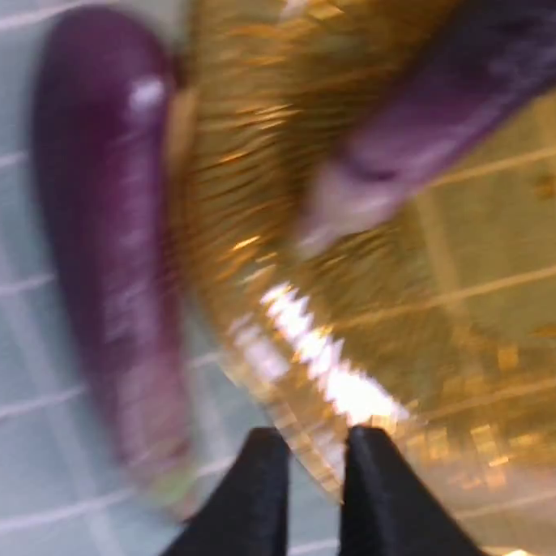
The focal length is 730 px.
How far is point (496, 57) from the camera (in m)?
0.203
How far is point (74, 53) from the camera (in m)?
0.197
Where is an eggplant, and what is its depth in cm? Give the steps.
Position in the image: (511, 45)
Endpoints: (425, 48), (491, 134)
Size in the image = sqrt((491 - 425)**2 + (134 - 48)**2) = 108 px
Real size ~ 3.1 cm
Distance = focal length * real size / size in the image = 730 * 3.1 / 108 = 21.0 cm
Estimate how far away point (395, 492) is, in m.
0.093
